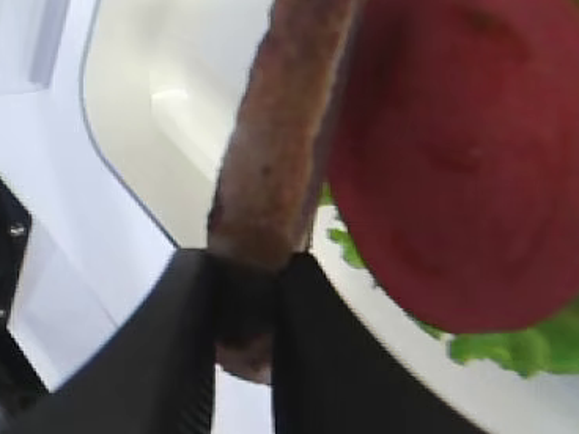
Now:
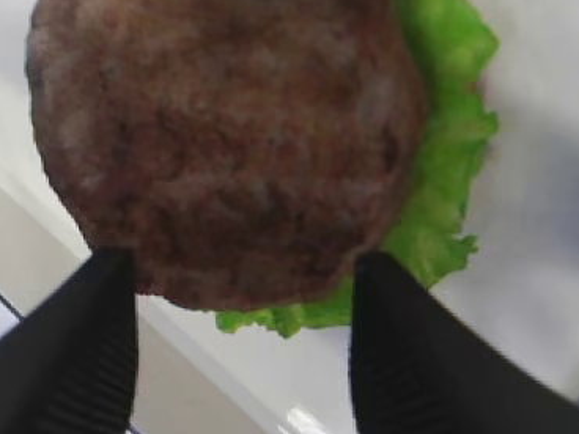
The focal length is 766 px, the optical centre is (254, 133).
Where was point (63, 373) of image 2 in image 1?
on the gripper
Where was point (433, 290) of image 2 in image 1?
out of view
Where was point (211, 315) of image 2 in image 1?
[441, 342]
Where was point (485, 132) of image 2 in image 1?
out of view
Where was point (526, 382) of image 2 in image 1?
on the gripper
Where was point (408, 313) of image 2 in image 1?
on the gripper
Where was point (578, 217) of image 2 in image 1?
out of view
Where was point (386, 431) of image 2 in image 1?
on the gripper
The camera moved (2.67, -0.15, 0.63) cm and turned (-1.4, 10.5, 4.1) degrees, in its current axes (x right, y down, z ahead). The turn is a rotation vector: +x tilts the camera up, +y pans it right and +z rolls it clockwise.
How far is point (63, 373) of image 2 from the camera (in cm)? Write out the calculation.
Same point in image 1: it moves with the camera, so can't triangulate
Estimated depth ≈ 8.1 cm
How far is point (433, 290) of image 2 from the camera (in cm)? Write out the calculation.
Same point in image 1: out of view, so can't triangulate
Estimated depth ≈ 17.9 cm
